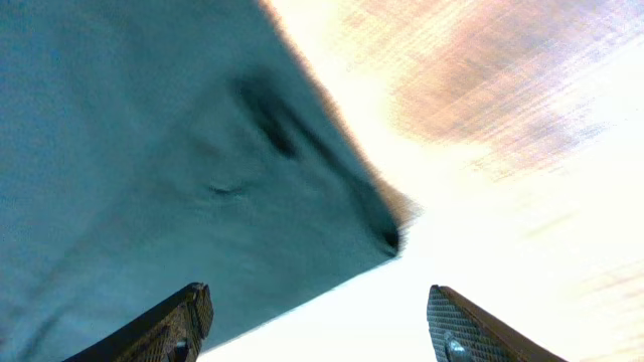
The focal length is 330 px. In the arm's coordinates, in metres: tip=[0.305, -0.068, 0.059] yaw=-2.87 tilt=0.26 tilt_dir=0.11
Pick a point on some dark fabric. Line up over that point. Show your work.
Dark fabric: pixel (184, 179)
Going straight down, the gripper lands at: (357, 199)
Gap right in the image ≈ -0.100 m
Gap up in the image ≈ -0.002 m
Image right, in the arm's axes = (cos(yaw), sin(yaw)) = (cos(-2.87), sin(-2.87)) = (-0.963, -0.268)
Image up, in the arm's axes = (-sin(yaw), cos(yaw)) = (0.268, -0.963)
Move = gap right × image right + gap up × image up = -0.100 × (-0.963, -0.268) + (-0.002) × (0.268, -0.963) = (0.096, 0.029) m
New position = tip + move = (0.305, -0.068) + (0.096, 0.029) = (0.401, -0.039) m
Length of the move = √(0.096² + 0.029²) = 0.100 m
Lined up before the move (within 0.02 m)? 0.100 ≥ 0.02, so no
